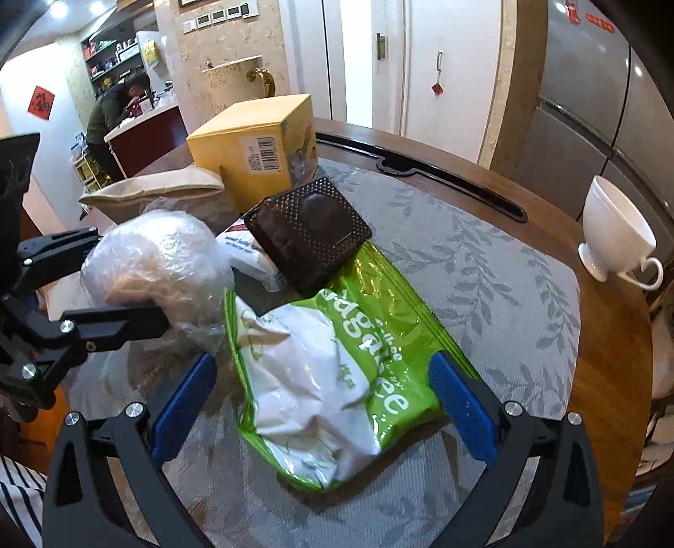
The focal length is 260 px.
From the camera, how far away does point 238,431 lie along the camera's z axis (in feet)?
0.335

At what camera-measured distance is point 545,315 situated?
11.9cm

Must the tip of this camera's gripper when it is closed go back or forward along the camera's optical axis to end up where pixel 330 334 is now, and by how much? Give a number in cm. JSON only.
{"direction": "back", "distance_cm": 3.2}

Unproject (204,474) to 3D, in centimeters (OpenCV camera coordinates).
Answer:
(-5.7, 8.9, 8.8)

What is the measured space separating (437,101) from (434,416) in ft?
5.180

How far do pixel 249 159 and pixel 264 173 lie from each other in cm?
1.4

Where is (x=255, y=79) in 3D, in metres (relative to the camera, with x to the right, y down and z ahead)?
(-0.089, -0.259, 0.240)

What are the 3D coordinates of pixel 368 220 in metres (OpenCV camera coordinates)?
(0.029, -0.045, 0.173)

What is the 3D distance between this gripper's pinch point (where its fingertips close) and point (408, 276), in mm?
64

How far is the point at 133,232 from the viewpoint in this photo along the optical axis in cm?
9.4

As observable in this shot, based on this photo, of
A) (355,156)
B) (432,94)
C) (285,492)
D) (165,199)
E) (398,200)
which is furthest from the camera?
(432,94)

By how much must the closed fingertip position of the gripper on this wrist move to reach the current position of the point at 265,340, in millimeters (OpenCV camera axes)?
(-24, -16, -36)

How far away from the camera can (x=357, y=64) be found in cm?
124.2

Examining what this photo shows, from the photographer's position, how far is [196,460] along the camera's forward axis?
9.2 cm

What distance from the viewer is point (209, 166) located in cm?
15.2

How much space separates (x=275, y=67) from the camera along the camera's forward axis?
1.109 metres

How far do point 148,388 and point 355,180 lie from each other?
0.212m

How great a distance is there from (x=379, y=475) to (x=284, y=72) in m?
1.750

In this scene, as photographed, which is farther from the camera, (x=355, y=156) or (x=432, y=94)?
(x=432, y=94)

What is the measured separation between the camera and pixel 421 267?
5.78 inches

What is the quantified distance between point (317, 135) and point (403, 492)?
1.076 ft

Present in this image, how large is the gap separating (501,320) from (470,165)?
18.5cm

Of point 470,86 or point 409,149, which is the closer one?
point 409,149

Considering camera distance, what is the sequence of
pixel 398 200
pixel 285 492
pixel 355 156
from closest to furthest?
1. pixel 285 492
2. pixel 398 200
3. pixel 355 156

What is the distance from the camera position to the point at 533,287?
5.17 inches

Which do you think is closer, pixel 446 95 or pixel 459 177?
pixel 459 177

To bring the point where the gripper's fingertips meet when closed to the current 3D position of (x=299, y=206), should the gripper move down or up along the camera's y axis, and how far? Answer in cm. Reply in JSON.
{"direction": "up", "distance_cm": 7.6}
